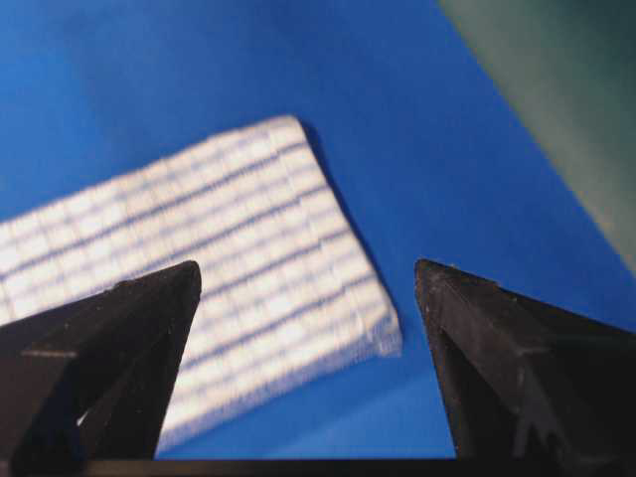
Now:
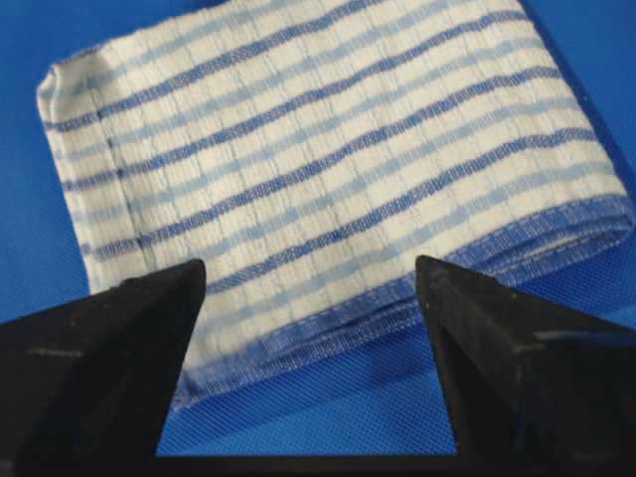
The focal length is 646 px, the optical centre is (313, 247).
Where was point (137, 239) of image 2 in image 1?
out of view
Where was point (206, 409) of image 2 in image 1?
out of view
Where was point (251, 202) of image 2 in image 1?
out of view
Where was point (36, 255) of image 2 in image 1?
out of view
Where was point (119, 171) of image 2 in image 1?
out of view
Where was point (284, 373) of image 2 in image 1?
out of view
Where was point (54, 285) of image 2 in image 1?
out of view
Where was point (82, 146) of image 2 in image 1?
out of view
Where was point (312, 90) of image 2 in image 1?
out of view
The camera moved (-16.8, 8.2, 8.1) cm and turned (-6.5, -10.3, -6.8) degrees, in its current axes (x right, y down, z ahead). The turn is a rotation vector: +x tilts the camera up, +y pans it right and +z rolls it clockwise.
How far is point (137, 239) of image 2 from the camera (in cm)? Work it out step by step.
Same point in image 1: out of view, so can't triangulate
Depth by eye ≈ 22.6 cm
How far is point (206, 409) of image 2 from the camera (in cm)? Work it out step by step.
Same point in image 1: out of view, so can't triangulate
Depth by eye ≈ 21.9 cm
